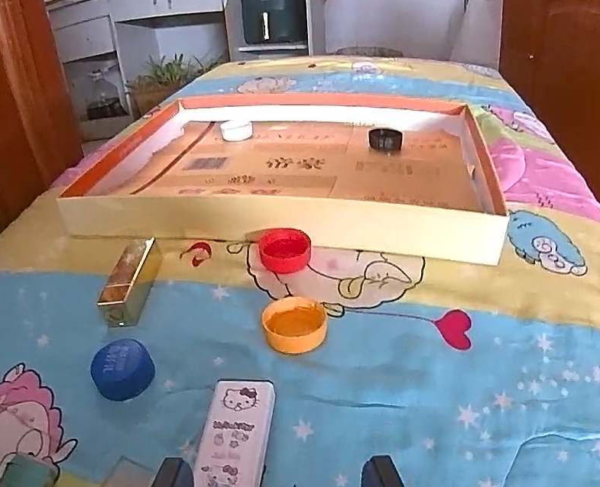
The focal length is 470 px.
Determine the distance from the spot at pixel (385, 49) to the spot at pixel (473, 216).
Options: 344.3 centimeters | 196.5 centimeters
196.5 centimeters

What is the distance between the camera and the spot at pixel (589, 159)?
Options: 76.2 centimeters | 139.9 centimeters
76.2 centimeters

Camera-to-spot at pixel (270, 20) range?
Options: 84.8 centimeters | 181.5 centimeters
181.5 centimeters

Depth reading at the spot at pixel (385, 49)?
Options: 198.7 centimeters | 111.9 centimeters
198.7 centimeters

